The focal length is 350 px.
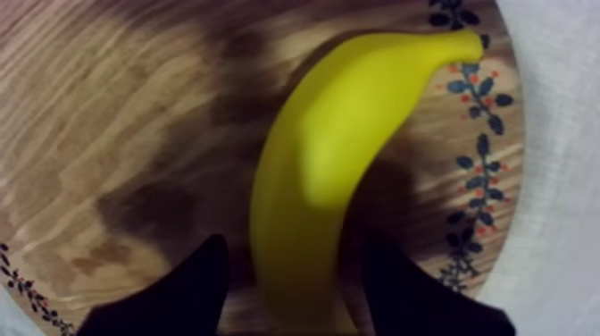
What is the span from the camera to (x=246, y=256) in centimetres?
14.5

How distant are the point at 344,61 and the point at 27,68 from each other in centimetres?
14.4

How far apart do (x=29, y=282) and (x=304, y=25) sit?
0.21 m

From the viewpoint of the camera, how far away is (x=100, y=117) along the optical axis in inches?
4.97

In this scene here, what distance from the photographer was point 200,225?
0.461ft

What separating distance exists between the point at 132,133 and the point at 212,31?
0.173 ft

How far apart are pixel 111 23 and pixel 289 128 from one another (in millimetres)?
89

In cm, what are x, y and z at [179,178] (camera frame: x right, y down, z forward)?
(-5.3, 0.4, 13.4)

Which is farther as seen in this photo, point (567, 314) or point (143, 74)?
point (567, 314)

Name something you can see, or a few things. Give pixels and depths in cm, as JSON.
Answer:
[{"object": "board", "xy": [117, 107], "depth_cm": 12.5}, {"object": "banana", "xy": [331, 152], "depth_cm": 9.5}]

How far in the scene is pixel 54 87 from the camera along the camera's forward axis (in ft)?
0.40

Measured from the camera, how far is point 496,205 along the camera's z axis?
127mm

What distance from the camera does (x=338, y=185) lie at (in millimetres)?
98

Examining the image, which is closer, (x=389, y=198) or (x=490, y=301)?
(x=389, y=198)

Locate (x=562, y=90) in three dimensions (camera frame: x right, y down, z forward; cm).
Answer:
(11.4, -3.6, 12.4)

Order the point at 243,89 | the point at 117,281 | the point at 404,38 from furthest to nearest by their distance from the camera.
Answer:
the point at 117,281 > the point at 243,89 > the point at 404,38

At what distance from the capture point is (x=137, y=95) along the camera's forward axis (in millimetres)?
123

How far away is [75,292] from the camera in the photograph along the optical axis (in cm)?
15.4
